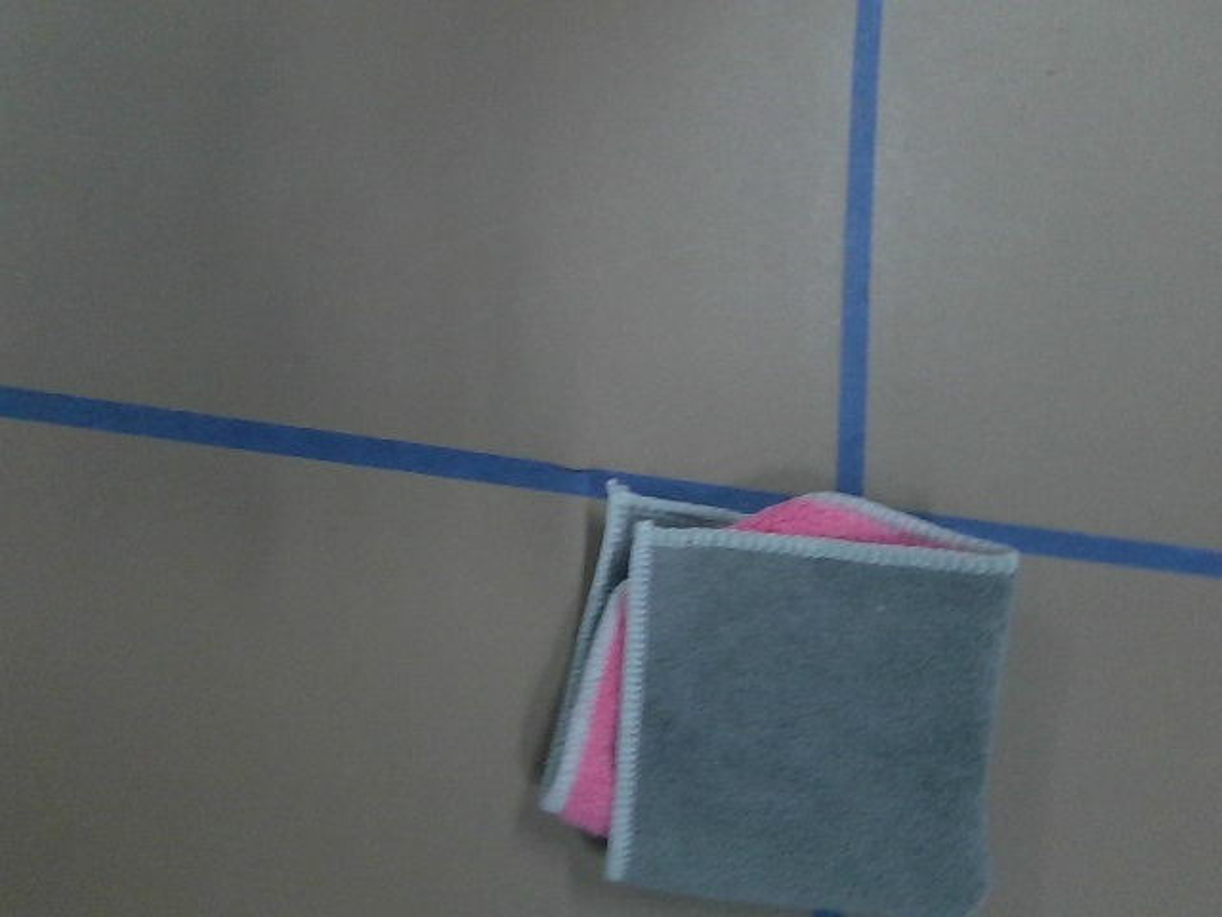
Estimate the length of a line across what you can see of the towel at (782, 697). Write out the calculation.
Real size ≈ 13.8 cm
Edge pixels: (569, 678), (991, 717)
Size in pixels = √((991 - 569)² + (717 - 678)²) = 424 px
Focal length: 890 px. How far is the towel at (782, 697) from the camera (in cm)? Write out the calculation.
Depth = focal length × real size / size in pixels = 890 × 13.8 / 424 = 29.0 cm
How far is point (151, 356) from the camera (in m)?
0.294
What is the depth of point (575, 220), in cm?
31.8
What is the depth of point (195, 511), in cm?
28.9
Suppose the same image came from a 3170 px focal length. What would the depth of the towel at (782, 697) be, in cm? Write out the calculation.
Depth = focal length × real size / size in pixels = 3170 × 13.8 / 424 = 103.2 cm
